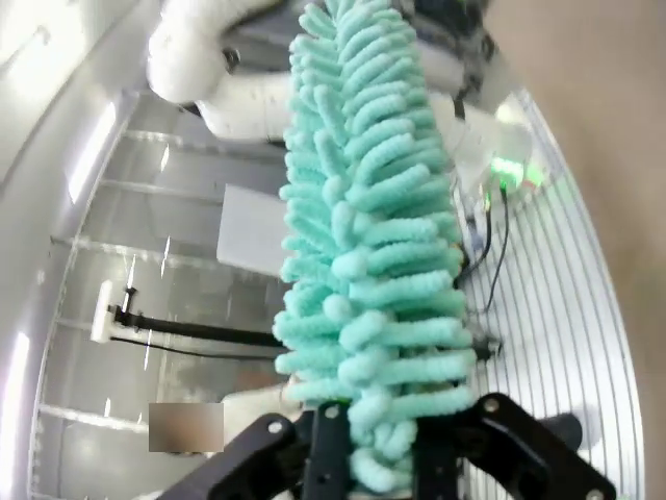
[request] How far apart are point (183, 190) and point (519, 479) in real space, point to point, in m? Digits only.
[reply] 3.49
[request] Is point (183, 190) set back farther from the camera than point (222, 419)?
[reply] yes
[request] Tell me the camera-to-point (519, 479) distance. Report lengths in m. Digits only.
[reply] 0.08
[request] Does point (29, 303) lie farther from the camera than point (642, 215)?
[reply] yes
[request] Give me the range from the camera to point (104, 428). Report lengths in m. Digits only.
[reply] 1.90
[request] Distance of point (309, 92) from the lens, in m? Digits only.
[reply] 0.13
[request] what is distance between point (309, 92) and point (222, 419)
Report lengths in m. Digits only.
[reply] 1.53
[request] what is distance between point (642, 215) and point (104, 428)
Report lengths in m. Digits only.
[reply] 2.68
